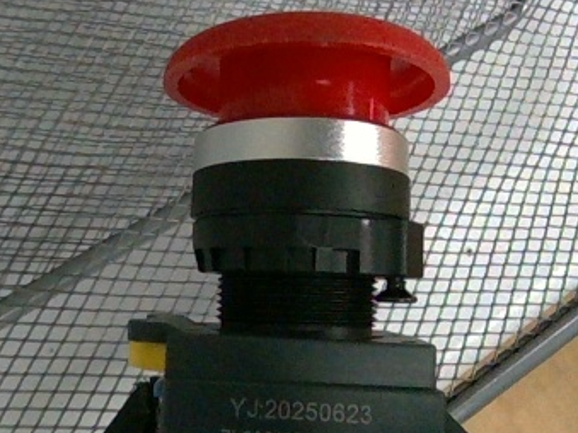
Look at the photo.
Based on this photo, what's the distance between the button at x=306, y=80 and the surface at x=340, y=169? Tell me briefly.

About 1.1 cm apart.

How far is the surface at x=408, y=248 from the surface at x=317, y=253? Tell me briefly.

Somewhere around 1.3 cm.

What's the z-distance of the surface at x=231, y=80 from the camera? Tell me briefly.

Close to 8.4 cm.

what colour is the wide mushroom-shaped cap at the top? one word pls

Red

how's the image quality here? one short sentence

It's a bit grainy and soft, but lit well enough to make out the main part clearly.

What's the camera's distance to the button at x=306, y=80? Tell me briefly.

That's 8.1 cm.

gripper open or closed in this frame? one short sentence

Can't tell, no gripper fingers are clearly visible in the frame.

